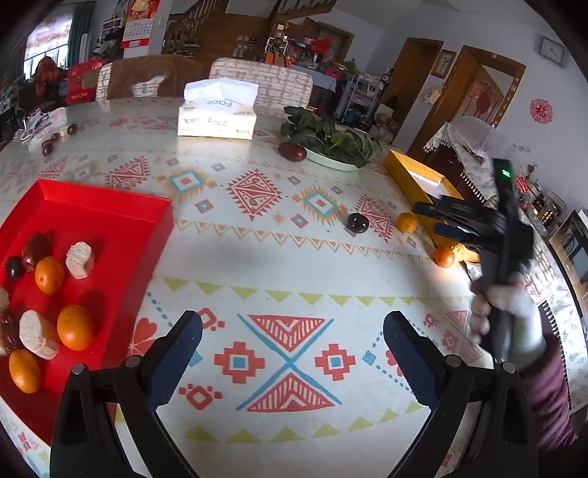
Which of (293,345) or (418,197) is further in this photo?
(418,197)

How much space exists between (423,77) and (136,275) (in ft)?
12.26

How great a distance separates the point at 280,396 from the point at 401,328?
109mm

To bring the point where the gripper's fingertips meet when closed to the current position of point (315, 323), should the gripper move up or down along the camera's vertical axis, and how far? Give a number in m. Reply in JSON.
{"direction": "down", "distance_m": 0.032}

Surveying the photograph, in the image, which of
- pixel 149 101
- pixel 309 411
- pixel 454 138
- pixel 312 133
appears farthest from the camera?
pixel 454 138

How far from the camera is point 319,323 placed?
7.59 inches

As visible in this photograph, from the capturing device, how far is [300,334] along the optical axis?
18.1 centimetres

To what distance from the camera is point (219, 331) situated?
16.2 cm

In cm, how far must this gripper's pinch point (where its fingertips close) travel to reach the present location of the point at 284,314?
6.3

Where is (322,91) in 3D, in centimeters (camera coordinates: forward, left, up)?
(291.8, -45.0, 245.5)

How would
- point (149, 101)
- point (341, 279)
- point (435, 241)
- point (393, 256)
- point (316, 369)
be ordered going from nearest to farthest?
point (316, 369), point (341, 279), point (393, 256), point (435, 241), point (149, 101)

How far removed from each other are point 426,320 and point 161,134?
512 millimetres

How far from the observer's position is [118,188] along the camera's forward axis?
22.0cm

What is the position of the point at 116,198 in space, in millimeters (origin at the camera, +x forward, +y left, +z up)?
(176, 181, 51)

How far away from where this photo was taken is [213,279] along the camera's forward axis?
18.9cm

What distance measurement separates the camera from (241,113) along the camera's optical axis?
0.34 meters

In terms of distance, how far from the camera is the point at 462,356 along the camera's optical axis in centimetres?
20.5

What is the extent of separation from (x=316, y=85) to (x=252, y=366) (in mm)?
2986

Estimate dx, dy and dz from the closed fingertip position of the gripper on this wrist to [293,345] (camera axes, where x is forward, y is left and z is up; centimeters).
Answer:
(4.2, -0.1, -4.5)

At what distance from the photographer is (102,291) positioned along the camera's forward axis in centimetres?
14.0

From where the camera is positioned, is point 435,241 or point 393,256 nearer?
point 393,256

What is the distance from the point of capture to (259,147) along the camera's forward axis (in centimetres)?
37.5

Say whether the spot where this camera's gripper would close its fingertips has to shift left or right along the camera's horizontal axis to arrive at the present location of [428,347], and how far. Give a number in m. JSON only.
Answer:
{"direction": "right", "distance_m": 0.054}

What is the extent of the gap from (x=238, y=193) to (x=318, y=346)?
0.20m

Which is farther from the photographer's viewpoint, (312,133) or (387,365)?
(312,133)

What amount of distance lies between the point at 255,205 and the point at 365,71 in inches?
199.41

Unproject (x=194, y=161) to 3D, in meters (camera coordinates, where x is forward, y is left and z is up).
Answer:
(0.295, 0.147, 0.127)
